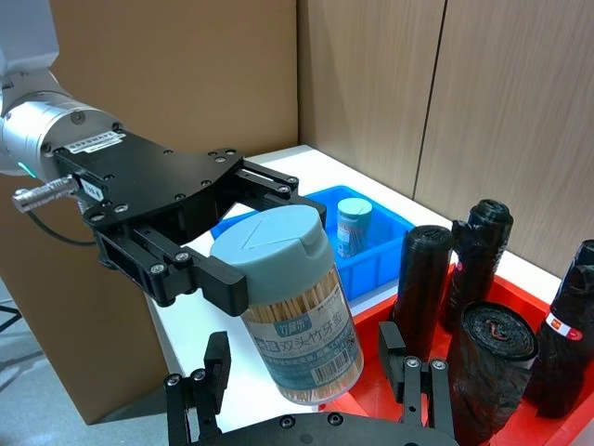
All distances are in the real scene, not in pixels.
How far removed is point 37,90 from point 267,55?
66.6 cm

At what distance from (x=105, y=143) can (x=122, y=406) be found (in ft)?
3.450

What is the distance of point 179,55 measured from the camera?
0.718 m

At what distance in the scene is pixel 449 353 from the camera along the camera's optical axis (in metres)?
0.246

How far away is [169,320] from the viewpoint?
1.489 ft

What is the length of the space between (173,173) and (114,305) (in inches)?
31.42

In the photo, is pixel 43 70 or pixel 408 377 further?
pixel 43 70

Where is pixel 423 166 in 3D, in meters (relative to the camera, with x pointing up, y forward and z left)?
(0.103, 0.660, -0.232)

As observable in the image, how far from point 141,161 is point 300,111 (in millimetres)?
800

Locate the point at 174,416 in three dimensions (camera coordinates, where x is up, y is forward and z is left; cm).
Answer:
(-6.7, 12.7, 4.2)

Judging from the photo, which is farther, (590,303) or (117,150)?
(590,303)

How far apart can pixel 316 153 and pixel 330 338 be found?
79.1 centimetres

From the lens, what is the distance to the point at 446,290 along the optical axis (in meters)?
0.419

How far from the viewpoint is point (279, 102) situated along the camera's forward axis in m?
0.892

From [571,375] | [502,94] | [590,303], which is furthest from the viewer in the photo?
[502,94]

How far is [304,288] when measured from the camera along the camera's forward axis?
0.141 m

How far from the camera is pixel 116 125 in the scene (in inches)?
9.23

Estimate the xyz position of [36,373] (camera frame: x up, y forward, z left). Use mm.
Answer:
(-464, 1117, 798)

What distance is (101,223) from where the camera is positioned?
0.495ft

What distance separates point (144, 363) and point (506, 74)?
104.0 centimetres

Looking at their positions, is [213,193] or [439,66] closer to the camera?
[213,193]

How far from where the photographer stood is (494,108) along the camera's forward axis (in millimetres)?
521

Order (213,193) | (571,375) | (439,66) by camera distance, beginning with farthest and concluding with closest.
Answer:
1. (439,66)
2. (571,375)
3. (213,193)
